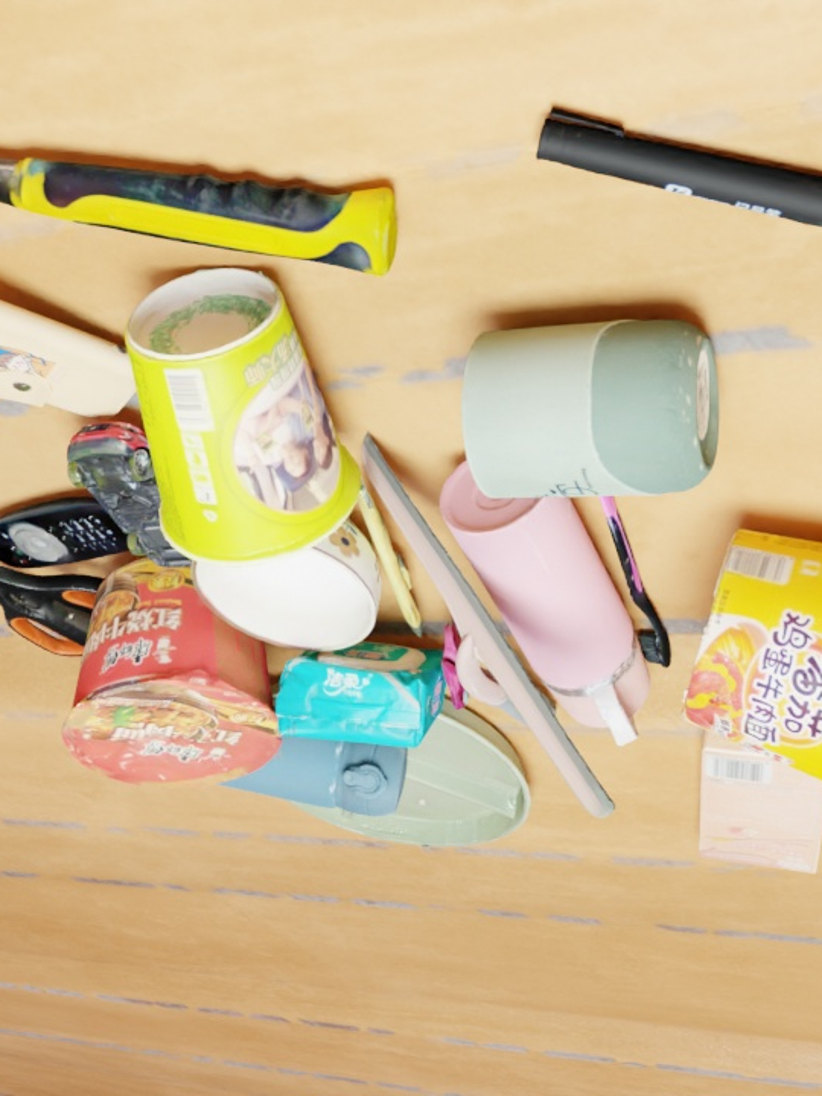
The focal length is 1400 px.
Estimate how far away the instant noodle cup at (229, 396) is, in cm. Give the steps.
Edges: (212, 269), (269, 558)
Actual size across the view: about 15.0 cm
Size in the image = sqrt((269 - 212)^2 + (558 - 269)^2) = 295 px
Depth = focal length * actual size / size in the image = 1400 * 15.0 / 295 = 71.2 cm
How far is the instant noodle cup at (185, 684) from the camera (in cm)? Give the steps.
Edges: (171, 567), (171, 782)
Actual size across the view: about 14.0 cm
Size in the image = 782 - 567 = 215 px
Depth = focal length * actual size / size in the image = 1400 * 14.0 / 215 = 91.2 cm
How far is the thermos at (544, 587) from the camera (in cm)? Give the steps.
Edges: (467, 463), (632, 742)
Actual size across the view: about 18.5 cm
Size in the image = sqrt((632 - 467)^2 + (742 - 463)^2) = 324 px
Depth = focal length * actual size / size in the image = 1400 * 18.5 / 324 = 79.9 cm
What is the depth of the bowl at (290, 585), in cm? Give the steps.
Edges: (194, 583), (382, 583)
Actual size across the view: about 11.2 cm
Size in the image = 382 - 194 = 188 px
Depth = focal length * actual size / size in the image = 1400 * 11.2 / 188 = 83.4 cm
